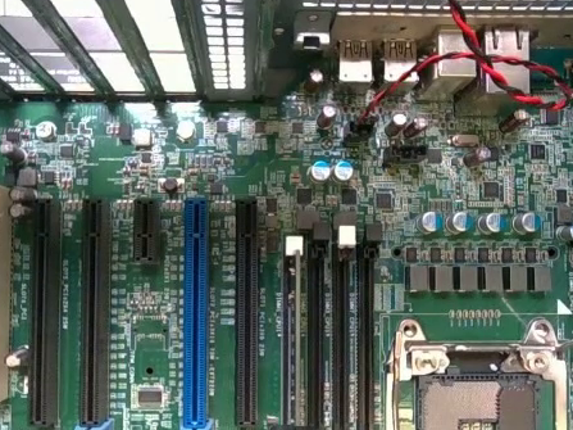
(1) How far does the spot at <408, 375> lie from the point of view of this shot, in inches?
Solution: 8.1 in
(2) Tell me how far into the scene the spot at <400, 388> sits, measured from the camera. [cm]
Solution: 20.6 cm
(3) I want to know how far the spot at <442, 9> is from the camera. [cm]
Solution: 18.8 cm
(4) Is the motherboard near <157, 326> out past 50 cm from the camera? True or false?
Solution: false
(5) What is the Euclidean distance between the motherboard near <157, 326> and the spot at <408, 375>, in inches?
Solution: 4.1 in
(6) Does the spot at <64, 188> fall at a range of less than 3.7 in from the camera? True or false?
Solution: false
